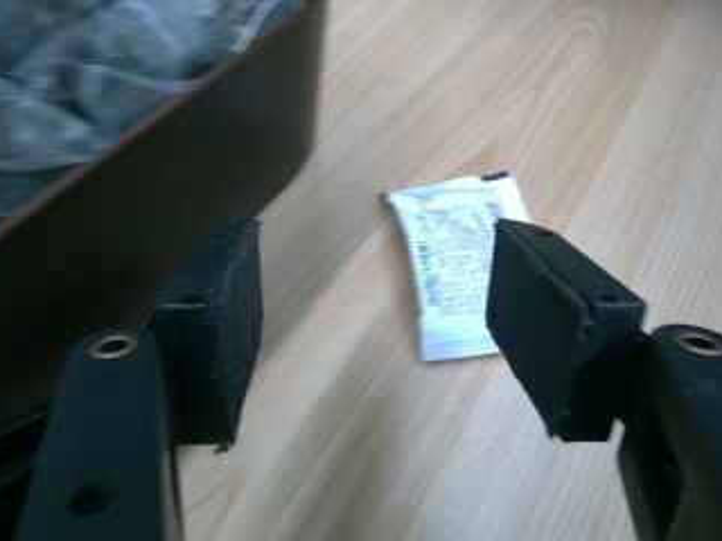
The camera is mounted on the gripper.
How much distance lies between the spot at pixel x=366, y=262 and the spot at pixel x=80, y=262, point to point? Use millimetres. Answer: Straight-line distance, the spot at pixel x=366, y=262 to the spot at pixel x=80, y=262: 85 mm.
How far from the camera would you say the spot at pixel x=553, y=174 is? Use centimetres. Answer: The spot at pixel x=553, y=174 is at a depth of 19.0 cm.
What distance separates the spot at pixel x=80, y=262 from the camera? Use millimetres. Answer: From the lens, the spot at pixel x=80, y=262 is about 98 mm away.
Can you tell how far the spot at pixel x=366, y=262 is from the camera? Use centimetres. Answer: The estimated depth of the spot at pixel x=366, y=262 from the camera is 15.9 cm.
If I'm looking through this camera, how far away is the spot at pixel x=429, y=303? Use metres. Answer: The spot at pixel x=429, y=303 lies at roughly 0.145 m from the camera.
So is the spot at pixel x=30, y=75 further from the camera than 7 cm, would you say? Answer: Yes
